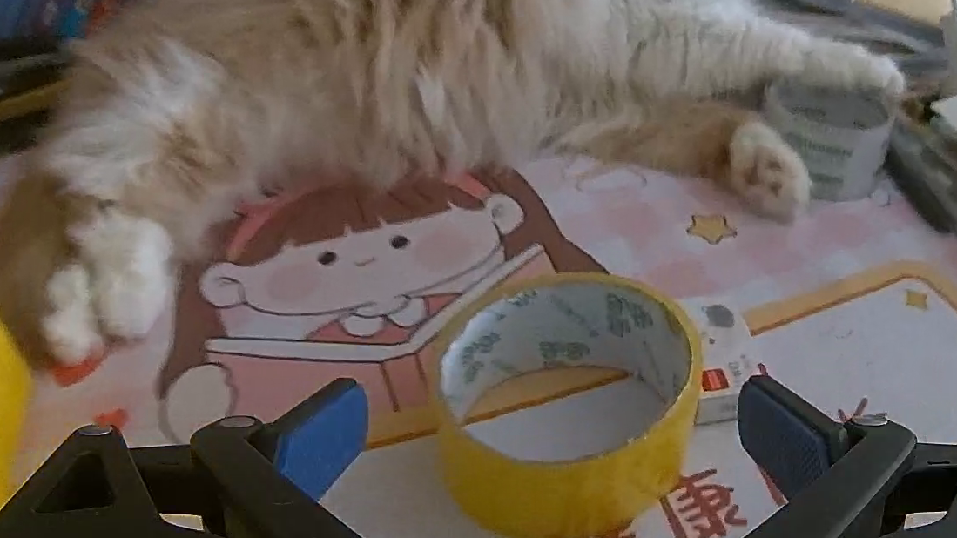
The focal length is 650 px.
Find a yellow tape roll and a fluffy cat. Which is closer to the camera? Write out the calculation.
Yellow tape roll: at (554, 320), depth ≈ 23.2 cm
Fluffy cat: at (603, 34), depth ≈ 35.9 cm
Compare the depths: 23.2 < 35.9
Answer: yellow tape roll
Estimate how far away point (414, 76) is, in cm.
33.3
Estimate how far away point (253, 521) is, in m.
0.067
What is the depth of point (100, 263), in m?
0.247
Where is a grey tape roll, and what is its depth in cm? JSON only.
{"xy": [839, 132], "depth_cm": 32.2}
